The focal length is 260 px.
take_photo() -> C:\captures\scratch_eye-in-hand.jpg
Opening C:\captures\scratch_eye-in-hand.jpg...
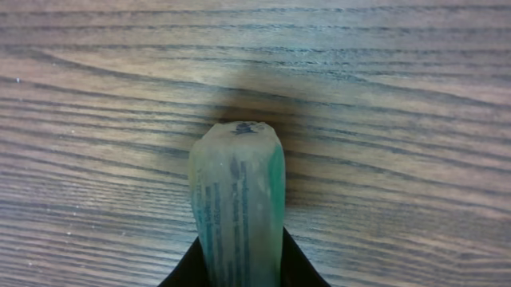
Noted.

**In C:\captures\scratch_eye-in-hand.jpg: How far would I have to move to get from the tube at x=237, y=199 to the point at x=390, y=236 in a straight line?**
8.6 centimetres.

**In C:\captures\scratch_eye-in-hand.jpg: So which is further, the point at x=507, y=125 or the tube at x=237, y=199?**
The point at x=507, y=125.

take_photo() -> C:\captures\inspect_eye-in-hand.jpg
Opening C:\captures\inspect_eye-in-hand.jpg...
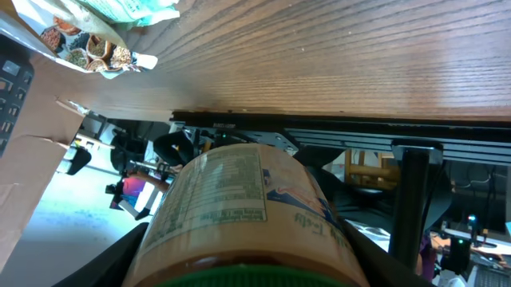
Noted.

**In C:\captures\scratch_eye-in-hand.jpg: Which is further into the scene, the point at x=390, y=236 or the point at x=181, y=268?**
The point at x=390, y=236.

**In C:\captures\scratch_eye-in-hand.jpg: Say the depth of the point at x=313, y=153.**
11.3 centimetres.

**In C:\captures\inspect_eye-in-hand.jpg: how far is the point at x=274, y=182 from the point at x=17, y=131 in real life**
83.7 centimetres.

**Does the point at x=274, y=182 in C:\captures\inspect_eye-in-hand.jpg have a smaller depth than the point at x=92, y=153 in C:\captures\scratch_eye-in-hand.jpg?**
Yes.

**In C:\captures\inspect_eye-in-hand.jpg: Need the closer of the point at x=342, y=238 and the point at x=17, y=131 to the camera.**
The point at x=342, y=238.

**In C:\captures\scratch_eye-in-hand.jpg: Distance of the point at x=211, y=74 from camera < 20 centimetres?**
Yes.

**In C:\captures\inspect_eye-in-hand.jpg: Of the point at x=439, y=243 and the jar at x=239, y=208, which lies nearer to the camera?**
The jar at x=239, y=208.

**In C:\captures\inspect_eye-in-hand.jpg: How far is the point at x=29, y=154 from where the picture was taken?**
67.9 centimetres.

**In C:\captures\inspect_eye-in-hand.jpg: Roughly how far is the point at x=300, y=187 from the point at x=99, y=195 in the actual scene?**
493.3 centimetres.

